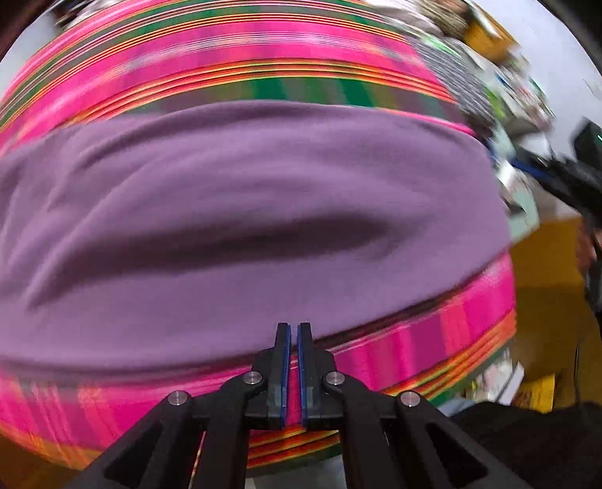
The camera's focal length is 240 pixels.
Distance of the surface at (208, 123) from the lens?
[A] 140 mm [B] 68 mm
[A] 140 mm
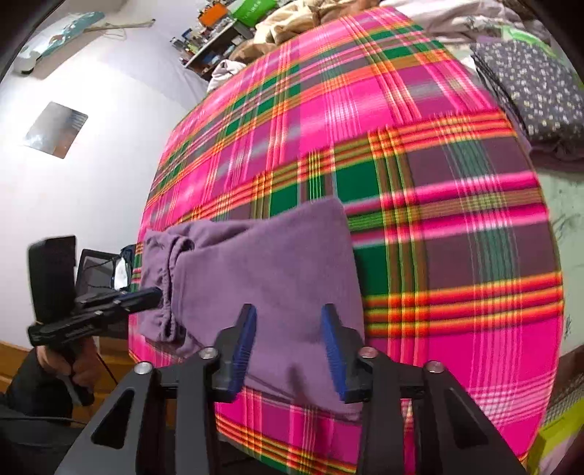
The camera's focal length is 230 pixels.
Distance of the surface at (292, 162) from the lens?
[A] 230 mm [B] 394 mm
[A] 230 mm
